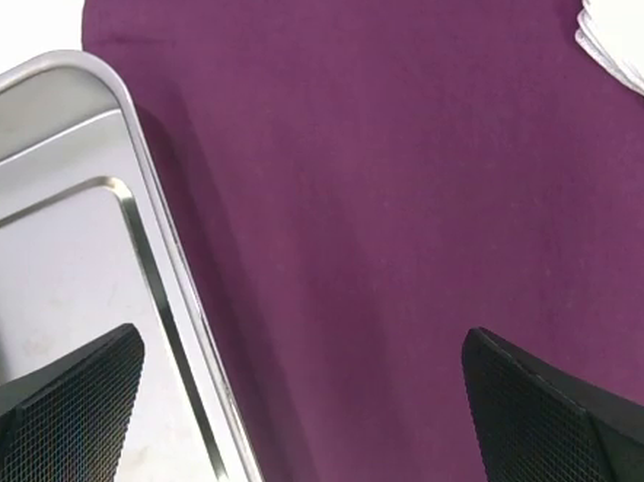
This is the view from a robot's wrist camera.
Quick check: fingertips to the polished rectangular steel tray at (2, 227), along the approach axis, how far (cm)? Answer: 9.8 cm.
For alignment with the polished rectangular steel tray, what lateral step should the arm take (cm)? Answer: Left: 13.6 cm.
Is the deep plum-purple fabric drape inside 4 cm of the manipulator's finger tips? Answer: No.
